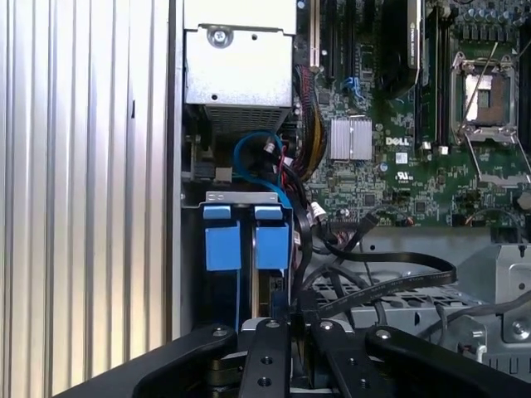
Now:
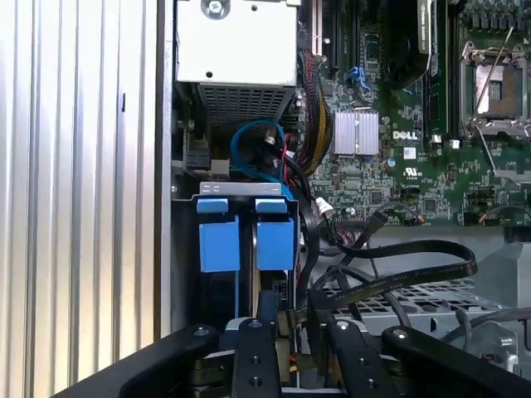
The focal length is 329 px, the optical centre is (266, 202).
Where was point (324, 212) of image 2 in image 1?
[318, 216]
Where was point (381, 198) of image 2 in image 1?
[374, 200]
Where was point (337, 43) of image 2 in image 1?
[333, 54]
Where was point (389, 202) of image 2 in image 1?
[381, 204]
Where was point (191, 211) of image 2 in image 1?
[197, 215]
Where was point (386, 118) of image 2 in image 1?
[379, 125]
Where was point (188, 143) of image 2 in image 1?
[195, 154]
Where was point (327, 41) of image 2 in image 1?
[324, 52]
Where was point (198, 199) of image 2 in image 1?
[204, 206]
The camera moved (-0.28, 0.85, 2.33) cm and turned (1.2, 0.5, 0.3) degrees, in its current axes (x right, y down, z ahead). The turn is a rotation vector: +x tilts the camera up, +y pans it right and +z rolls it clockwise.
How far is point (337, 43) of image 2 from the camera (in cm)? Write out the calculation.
Match in image 1: (333, 54)
Lens distortion: small
With the camera's turn undone = (333, 54) rotated by (-1.2, -0.5, -0.3) degrees = (329, 62)
Disparity in y = 62 - 43 = 19 px
Pixels from centre = 62 - 202 = -140 px
Depth = (focal length × move down - pixels from centre × move ahead) / disparity = (329 × 0.85 - (-140) × 2.33) / 19 = (279.65 - (-326.2)) / 19 = 605.85 / 19 = 31.9 cm
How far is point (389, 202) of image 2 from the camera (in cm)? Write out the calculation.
Match in image 1: (381, 204)
Lens distortion: small
With the camera's turn undone = (381, 204) rotated by (-1.2, -0.5, -0.3) degrees = (378, 210)
Disparity in x = 378 - 389 = -11 px
Pixels from centre = 378 - 266 = 112 px
Depth = (focal length × move right - pixels from centre × move ahead) / disparity = (329 × (-0.28) - 112 × 2.33) / (-11) = (-92.12 - 260.96) / (-11) = -353.08 / (-11) = 32.1 cm
